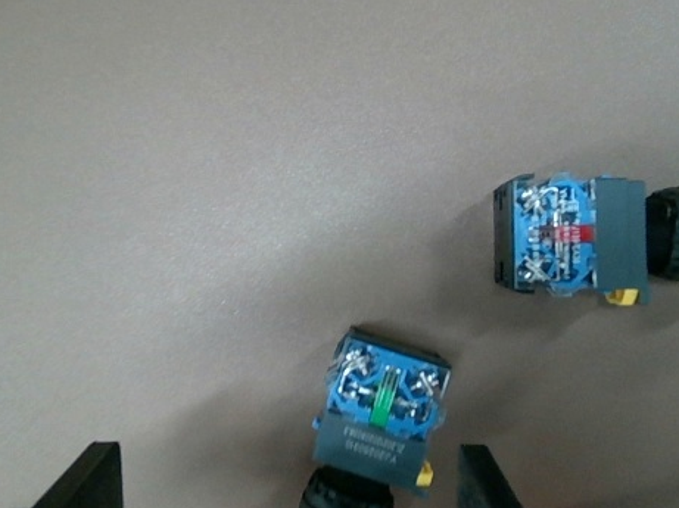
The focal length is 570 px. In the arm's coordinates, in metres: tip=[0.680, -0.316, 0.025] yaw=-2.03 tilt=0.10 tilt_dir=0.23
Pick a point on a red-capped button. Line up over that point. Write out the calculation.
Red-capped button: at (367, 468)
Spot straight below the gripper: (304, 418)
Error right in the picture ≈ 0.022 m
Error up in the picture ≈ -0.006 m
Picture right, in the arm's axes = (cos(yaw), sin(yaw)) = (cos(-2.03), sin(-2.03)) = (-0.443, -0.896)
Picture up, in the arm's axes = (-sin(yaw), cos(yaw)) = (0.896, -0.443)
Move = error right × picture right + error up × picture up = 0.022 × (-0.443, -0.896) + (-0.006) × (0.896, -0.443) = (-0.015, -0.017) m
New position = tip + move = (0.680, -0.316) + (-0.015, -0.017) = (0.665, -0.333) m
Length of the move = √((-0.015)² + (-0.017)²) = 0.023 m
Lined up to begin with (within 0.02 m)? 0.023 ≥ 0.02, so no
